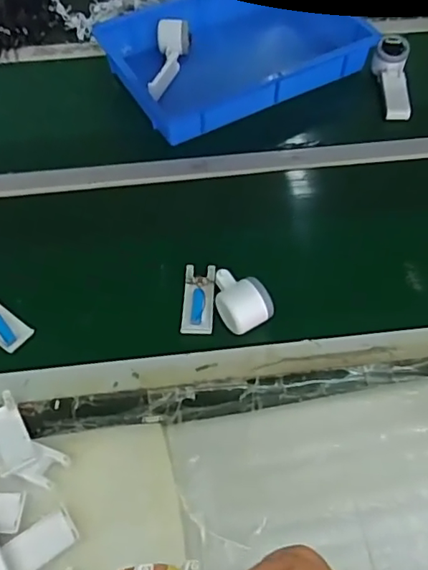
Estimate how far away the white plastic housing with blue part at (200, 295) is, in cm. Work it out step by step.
Opposite edges: (193, 264), (189, 334)
True span ~ 9.2 cm
Span in the image = sqrt((193 - 189)**2 + (334 - 264)**2) = 70 px
Focal length ~ 540 px
Depth = focal length * true span / span in the image = 540 * 9.2 / 70 = 71.0 cm
